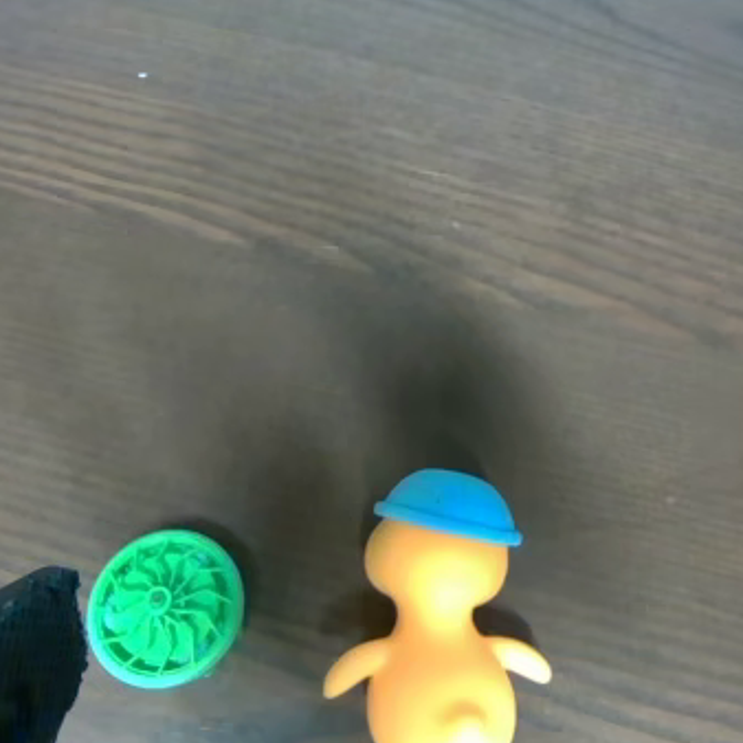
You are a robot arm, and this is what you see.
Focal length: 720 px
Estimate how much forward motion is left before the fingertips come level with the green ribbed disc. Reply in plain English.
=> 10.9 centimetres or so.
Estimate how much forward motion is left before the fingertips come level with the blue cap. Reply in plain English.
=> 13.0 centimetres or so.
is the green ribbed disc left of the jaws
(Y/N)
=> Y.
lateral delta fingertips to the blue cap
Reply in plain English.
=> 1.3 centimetres to the right, approximately.
